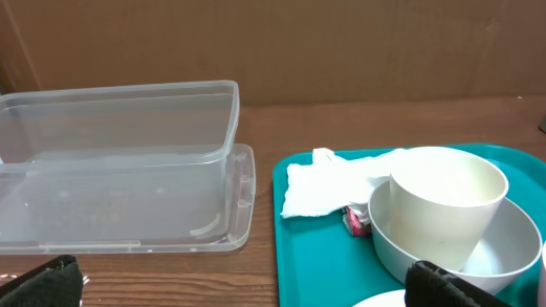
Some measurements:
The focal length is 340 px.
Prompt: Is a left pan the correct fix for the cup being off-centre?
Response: no

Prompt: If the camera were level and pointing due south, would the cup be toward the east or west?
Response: west

